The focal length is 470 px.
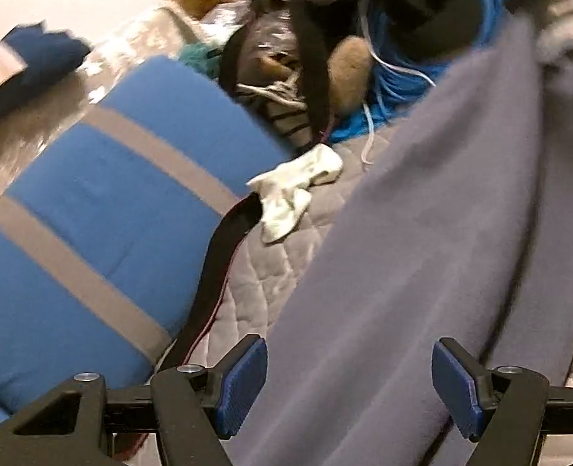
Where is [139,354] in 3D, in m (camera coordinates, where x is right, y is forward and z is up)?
(-0.185, 0.549, -0.147)

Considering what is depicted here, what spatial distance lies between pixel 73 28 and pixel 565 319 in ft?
3.541

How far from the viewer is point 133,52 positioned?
32.90 inches

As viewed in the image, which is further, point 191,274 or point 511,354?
point 191,274

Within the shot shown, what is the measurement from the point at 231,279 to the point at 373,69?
0.374m

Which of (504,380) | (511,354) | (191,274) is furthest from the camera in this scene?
(191,274)

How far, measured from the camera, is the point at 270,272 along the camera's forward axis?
1.687 feet

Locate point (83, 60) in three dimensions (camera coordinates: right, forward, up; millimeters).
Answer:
(-364, 734, 299)

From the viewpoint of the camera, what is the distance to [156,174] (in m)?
0.642

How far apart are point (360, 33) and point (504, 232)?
0.543m

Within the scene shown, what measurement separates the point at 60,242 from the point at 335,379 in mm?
450

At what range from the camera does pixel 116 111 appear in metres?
0.675

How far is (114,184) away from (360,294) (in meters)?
0.440

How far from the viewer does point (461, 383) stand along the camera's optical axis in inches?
4.06

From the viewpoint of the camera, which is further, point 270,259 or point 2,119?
point 2,119

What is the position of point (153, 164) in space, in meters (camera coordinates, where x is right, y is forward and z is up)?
(-0.192, 0.648, 0.097)

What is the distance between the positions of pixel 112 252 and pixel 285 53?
0.423 metres

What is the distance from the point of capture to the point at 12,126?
68.6 centimetres

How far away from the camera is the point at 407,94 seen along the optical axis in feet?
2.041

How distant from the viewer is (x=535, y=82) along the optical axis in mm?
306

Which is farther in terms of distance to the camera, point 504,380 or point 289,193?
point 289,193

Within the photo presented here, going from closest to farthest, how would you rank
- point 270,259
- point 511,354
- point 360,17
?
point 511,354 → point 270,259 → point 360,17

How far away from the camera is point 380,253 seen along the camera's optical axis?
1.031ft
